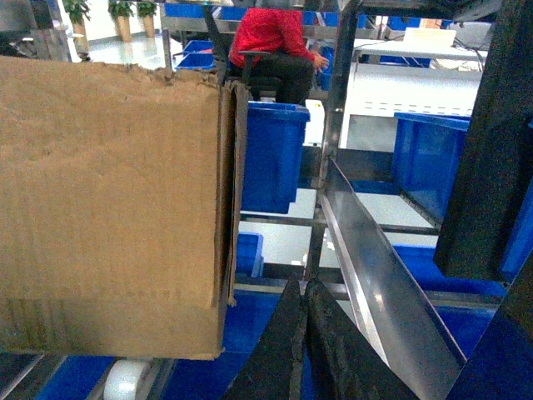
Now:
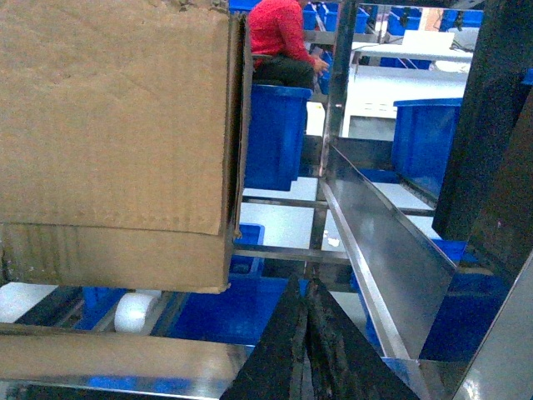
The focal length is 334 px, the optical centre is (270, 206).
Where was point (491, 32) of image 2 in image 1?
[498, 73]
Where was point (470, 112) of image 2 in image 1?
[475, 153]
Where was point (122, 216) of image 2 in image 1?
[110, 290]
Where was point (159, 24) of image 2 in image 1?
[143, 100]
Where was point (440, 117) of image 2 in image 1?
[442, 135]
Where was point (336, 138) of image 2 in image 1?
[336, 149]
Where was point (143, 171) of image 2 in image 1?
[130, 247]
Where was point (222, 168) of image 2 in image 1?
[214, 243]
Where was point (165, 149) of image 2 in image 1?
[153, 225]
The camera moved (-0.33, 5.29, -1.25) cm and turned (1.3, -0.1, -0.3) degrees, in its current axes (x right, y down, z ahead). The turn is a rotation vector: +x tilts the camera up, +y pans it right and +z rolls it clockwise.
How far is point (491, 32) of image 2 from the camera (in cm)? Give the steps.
Match in image 1: (498, 73)
Lens distortion: small
Without the rotation = (498, 73) rotated by (-1.3, 0.1, 0.3) degrees = (498, 83)
Disparity in y = 83 - 32 = 51 px
Pixels from centre = 83 - 206 = -123 px
Depth = (focal length * move down - pixels from centre * move ahead) / disparity = (334 * 5.29 - (-123) * (-1.25)) / 51 = (1766.86 - 153.75) / 51 = 1613.11 / 51 = 31.6 cm
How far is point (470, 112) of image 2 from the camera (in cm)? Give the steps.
Match in image 1: (475, 153)
Lens distortion: small
Without the rotation = (475, 153) rotated by (-1.3, 0.1, 0.3) degrees = (475, 162)
Disparity in y = 162 - 112 = 50 px
Pixels from centre = 162 - 206 = -44 px
Depth = (focal length * move down - pixels from centre * move ahead) / disparity = (334 * 5.29 - (-44) * (-1.25)) / 50 = (1766.86 - 55) / 50 = 1711.86 / 50 = 34.2 cm
